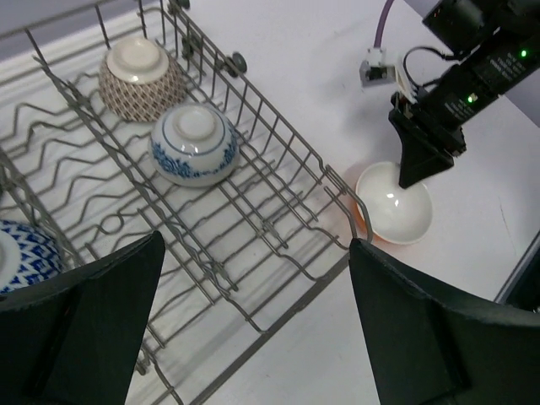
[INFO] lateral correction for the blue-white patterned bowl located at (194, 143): 8.4 cm left
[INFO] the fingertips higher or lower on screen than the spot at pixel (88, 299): higher
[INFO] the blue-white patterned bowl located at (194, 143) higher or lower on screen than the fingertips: higher
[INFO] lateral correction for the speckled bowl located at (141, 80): 15.5 cm left
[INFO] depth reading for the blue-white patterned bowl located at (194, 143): 38.8 cm
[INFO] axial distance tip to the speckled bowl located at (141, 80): 29.1 cm
